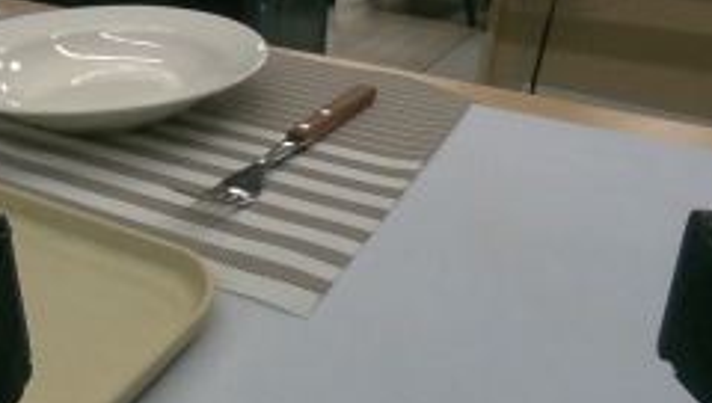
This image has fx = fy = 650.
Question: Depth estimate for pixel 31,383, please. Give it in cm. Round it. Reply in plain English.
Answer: Roughly 20 centimeters from the viewpoint.

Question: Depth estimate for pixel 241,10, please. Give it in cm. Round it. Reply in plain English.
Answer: Roughly 167 centimeters from the viewpoint.

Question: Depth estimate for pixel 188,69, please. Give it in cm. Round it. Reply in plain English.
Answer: Roughly 45 centimeters from the viewpoint.

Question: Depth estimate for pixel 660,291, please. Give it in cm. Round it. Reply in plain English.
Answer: Roughly 28 centimeters from the viewpoint.

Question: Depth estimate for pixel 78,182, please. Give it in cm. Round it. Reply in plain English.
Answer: Roughly 33 centimeters from the viewpoint.

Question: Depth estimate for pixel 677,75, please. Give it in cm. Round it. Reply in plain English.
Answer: Roughly 146 centimeters from the viewpoint.

